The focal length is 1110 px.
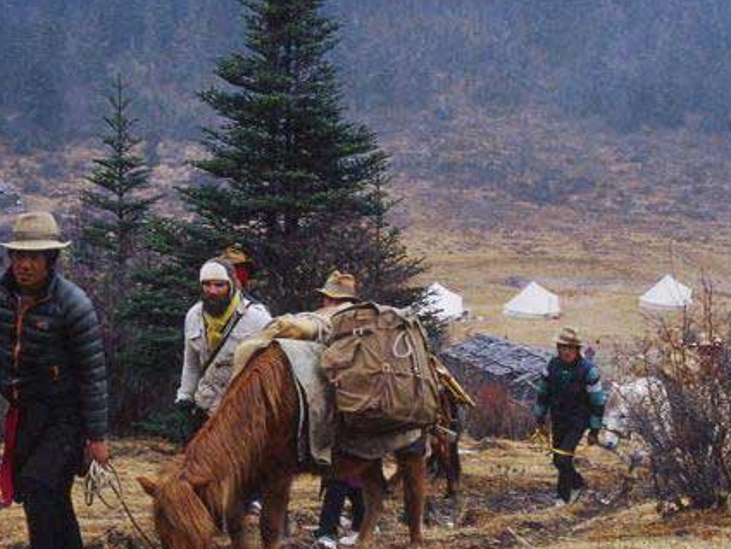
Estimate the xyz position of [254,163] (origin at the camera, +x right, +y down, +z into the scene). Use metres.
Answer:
(-1.50, -1.50, 15.15)

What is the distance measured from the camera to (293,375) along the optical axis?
606cm

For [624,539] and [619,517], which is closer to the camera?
[624,539]

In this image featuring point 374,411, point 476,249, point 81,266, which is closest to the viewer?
point 374,411

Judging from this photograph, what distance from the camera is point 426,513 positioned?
9240 mm

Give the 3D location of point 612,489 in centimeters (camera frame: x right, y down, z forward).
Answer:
(252, 219, 1125)

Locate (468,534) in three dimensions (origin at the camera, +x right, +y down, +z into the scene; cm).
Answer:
(75, 190, 809)

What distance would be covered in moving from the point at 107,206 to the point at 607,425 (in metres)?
12.8

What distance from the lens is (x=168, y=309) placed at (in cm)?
1450

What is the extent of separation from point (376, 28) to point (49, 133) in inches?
1052

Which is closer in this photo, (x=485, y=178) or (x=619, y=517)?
(x=619, y=517)

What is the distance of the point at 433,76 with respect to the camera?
7554cm

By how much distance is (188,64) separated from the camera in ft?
240

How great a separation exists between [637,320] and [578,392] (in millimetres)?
25582

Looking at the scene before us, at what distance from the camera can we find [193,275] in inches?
578

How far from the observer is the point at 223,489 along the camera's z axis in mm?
5592

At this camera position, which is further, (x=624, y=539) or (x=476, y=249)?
(x=476, y=249)

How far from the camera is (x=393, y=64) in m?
75.0

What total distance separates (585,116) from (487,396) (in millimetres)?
57510

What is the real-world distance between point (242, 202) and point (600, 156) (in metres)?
54.7

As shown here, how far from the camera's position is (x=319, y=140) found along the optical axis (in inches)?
607

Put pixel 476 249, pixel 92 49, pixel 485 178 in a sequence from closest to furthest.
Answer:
pixel 476 249, pixel 485 178, pixel 92 49

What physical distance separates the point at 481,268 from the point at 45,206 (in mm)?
20216
